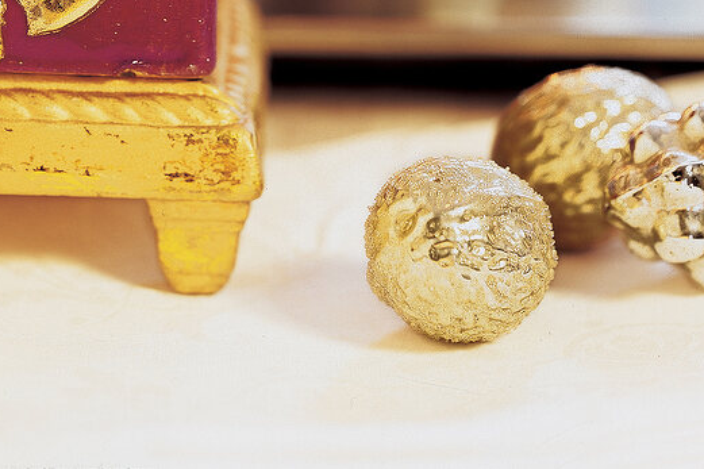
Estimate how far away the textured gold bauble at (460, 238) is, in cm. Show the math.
Edge pixels: (365, 250), (556, 250)
Real size ≈ 3.0 cm
Size in pixels = 556 − 365 = 191 px
Focal length ≈ 3980 px
Distance from the camera = focal length × real size ÷ size in pixels = 3980 × 3.0 ÷ 191 = 62.5 cm
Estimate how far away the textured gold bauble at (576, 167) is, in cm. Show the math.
Edge pixels: (641, 75), (556, 247)
Real size ≈ 3.2 cm
Size in pixels = √((641 − 556)² + (247 − 75)²) = 192 px
Distance from the camera = focal length × real size ÷ size in pixels = 3980 × 3.2 ÷ 192 = 66.3 cm
